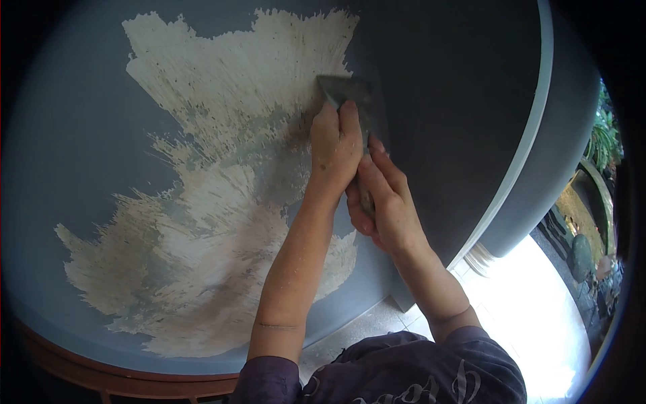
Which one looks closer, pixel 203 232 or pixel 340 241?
pixel 203 232

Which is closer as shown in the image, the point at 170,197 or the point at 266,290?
the point at 170,197

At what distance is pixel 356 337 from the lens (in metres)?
1.38

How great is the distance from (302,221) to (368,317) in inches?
59.92

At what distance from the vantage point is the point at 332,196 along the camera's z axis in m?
0.21

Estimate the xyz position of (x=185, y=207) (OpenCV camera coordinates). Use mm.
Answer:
(-163, -5, 226)

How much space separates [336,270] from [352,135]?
17.96 inches

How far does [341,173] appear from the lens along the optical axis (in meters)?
0.20

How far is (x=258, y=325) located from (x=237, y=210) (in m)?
0.17

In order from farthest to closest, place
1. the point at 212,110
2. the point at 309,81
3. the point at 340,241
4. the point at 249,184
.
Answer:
1. the point at 340,241
2. the point at 249,184
3. the point at 309,81
4. the point at 212,110

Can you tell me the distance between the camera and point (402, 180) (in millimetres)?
190

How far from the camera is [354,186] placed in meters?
0.21

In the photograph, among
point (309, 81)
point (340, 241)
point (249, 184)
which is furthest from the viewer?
point (340, 241)

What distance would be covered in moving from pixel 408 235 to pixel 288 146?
0.572ft

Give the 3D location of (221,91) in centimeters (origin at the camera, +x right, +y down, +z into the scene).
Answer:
(-9.2, -11.9, 16.4)

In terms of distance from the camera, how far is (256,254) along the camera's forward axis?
0.35m

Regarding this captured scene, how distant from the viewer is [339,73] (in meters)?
0.21

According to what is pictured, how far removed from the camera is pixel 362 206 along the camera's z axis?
212mm

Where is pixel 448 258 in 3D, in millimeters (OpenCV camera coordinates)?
(1066, 371, 1364)

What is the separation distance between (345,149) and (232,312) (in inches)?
18.90

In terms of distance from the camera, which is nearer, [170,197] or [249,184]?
[170,197]

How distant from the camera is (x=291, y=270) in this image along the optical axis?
0.24 meters

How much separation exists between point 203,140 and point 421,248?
0.26 meters
